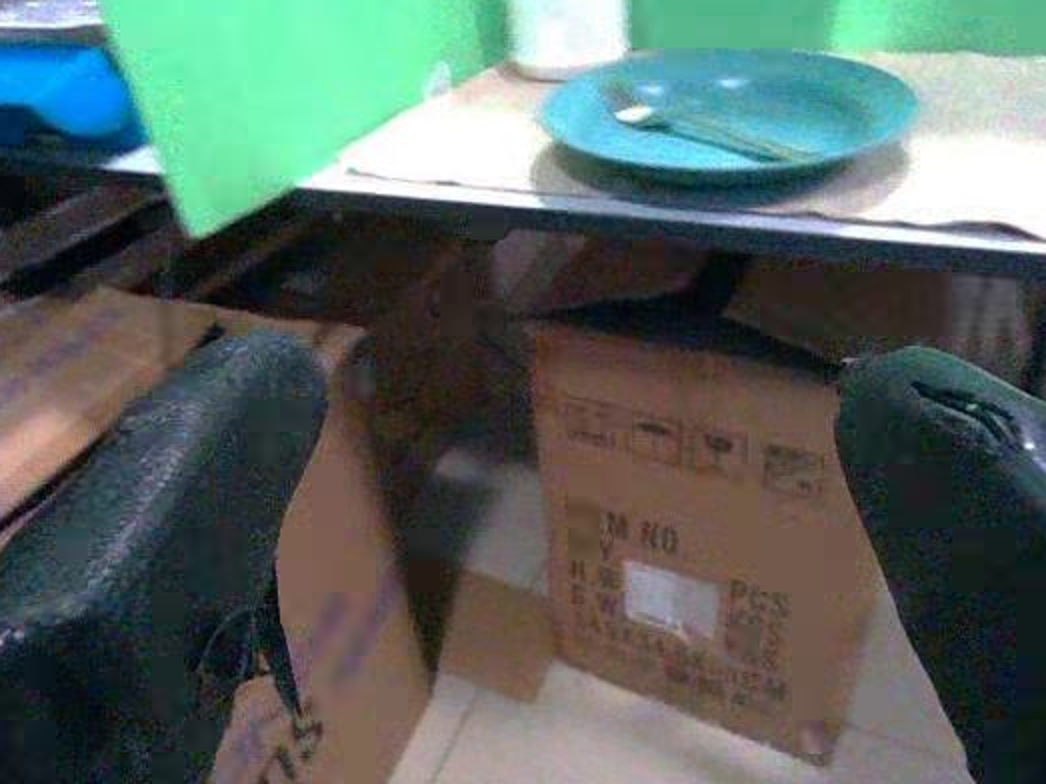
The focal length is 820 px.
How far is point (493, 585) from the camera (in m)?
1.01
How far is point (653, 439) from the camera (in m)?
0.71
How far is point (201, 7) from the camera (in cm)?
45.9
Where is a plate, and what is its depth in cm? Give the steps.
Location: (839, 109)
Opposite edges: (541, 118), (915, 118)
Apparent size = 915 - 541 = 374 px
Actual size ≈ 22.1 cm
Distance from the camera = focal length * actual size / apparent size = 820 * 22.1 / 374 = 48.5 cm
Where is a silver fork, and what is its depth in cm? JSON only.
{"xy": [707, 129], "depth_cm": 53.8}
